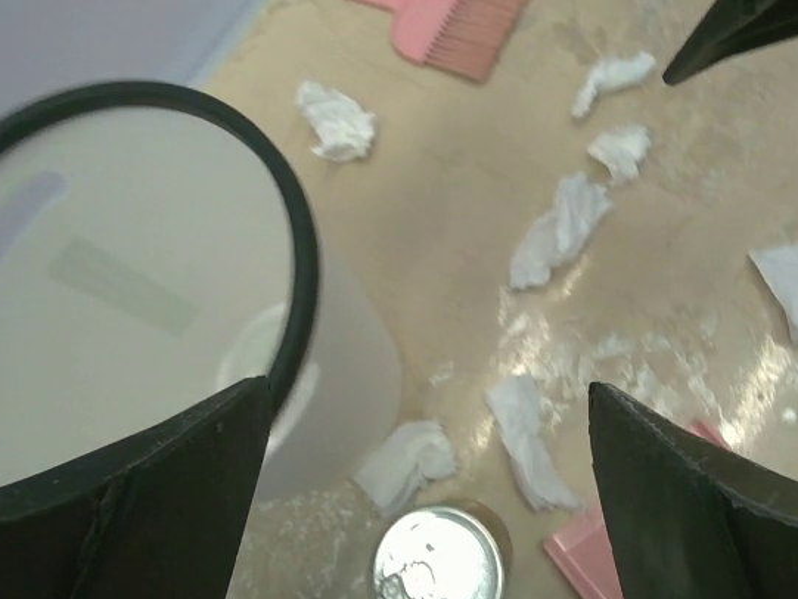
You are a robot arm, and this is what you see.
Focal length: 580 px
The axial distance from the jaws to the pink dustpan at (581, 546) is 6 centimetres.
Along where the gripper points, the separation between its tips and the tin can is 2 centimetres.
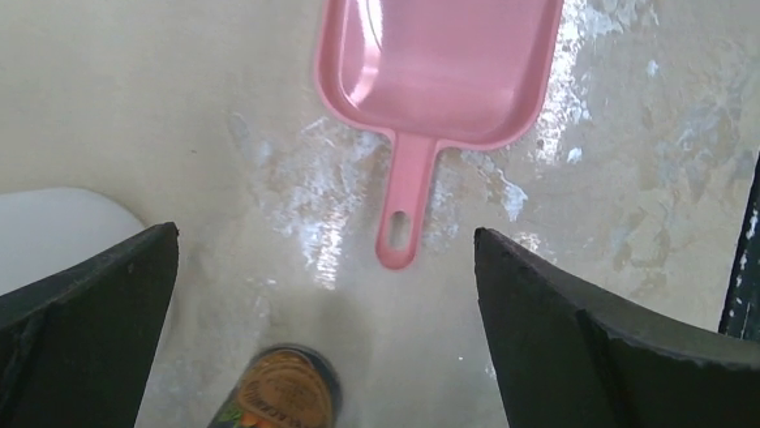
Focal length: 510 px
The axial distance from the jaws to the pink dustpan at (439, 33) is 20 centimetres.
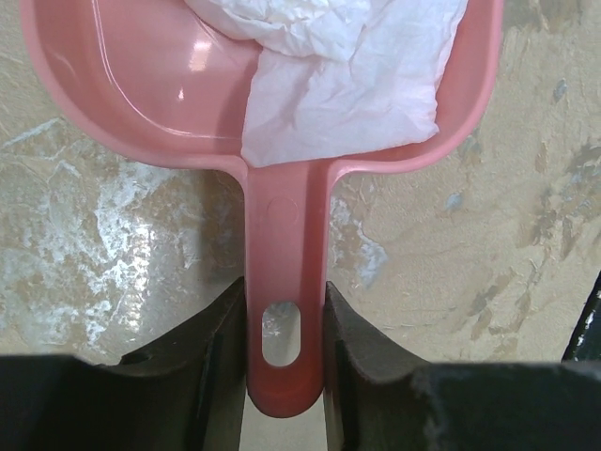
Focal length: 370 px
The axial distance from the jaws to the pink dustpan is 4 centimetres.
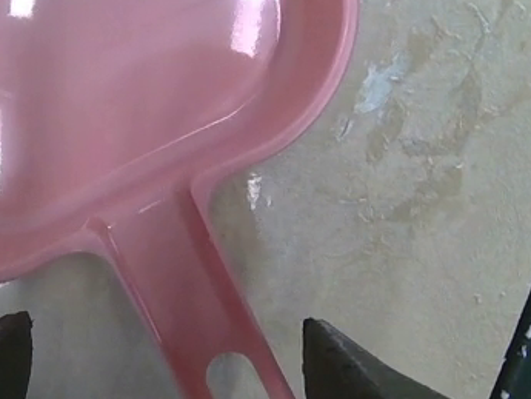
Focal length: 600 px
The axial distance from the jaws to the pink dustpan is 6 centimetres.
